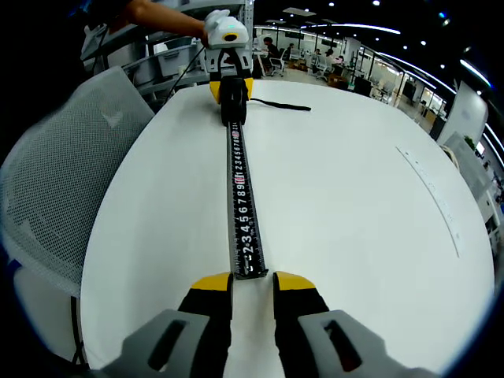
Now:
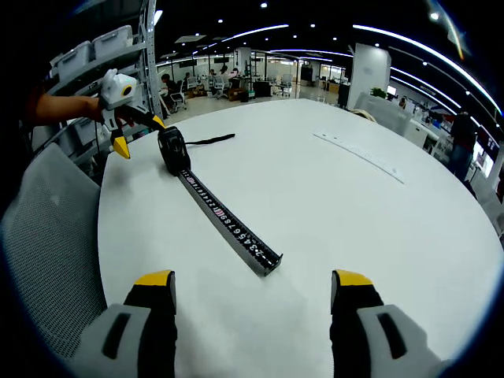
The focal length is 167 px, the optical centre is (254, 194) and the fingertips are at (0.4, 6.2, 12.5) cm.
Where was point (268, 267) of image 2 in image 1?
[246, 272]
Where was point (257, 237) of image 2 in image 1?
[258, 229]
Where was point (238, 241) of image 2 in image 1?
[234, 222]
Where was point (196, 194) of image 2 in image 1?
[230, 150]
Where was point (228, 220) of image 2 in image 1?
[243, 193]
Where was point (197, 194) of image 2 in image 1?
[230, 151]
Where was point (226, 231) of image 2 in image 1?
[231, 204]
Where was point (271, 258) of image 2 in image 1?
[256, 264]
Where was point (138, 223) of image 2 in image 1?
[164, 159]
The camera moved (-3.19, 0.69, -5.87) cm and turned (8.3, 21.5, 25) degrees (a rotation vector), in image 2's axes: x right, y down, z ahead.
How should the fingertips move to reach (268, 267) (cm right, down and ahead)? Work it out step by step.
Match in image 1: (246, 272)
Lens distortion: small
With the camera's turn undone = (246, 272) rotated by (-8.3, -21.5, -25) degrees = (224, 319)
Disparity in y = 319 - 267 = 52 px
Pixels from centre = 319 - 194 = 125 px
Depth = (focal length * move down - pixels from centre * move ahead) / disparity = (167 * 0.69 - 125 * (-5.87)) / 52 = (115.23 - (-733.75)) / 52 = 848.98 / 52 = 16.3 cm
Right of the camera: about 1.4 cm
Down from the camera: about 7.6 cm
From the fingertips = (right, down, depth) - fingertips = (1.4, 7.6, 16.3) - (0.4, 6.2, 12.5) = (1.0, 1.4, 3.8) cm
Is that point where the fingertips would close? no
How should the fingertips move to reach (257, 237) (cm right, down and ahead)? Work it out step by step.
Match in image 1: (258, 229)
Lens distortion: small
With the camera's turn undone = (258, 229) rotated by (-8.3, -21.5, -25) degrees = (216, 266)
Disparity in x = 216 - 257 = -41 px
Pixels from centre = 216 - 254 = -38 px
Depth = (focal length * move right - pixels from centre * move ahead) / disparity = (167 * (-3.19) - (-38) * (-5.87)) / (-41) = (-532.73 - 223.06) / (-41) = -755.79 / (-41) = 18.4 cm
Right of the camera = (x - centre x) * depth / focal length = (257 - 254) * 18.4 / 167 = 0.3 cm
Down from the camera = (y - centre y) * depth / focal length = (237 - 194) * 18.4 / 167 = 4.7 cm
From the fingertips = (right, down, depth) - fingertips = (0.3, 4.7, 18.4) - (0.4, 6.2, 12.5) = (-0.1, -1.5, 5.9) cm
Is that point where the fingertips would close? no
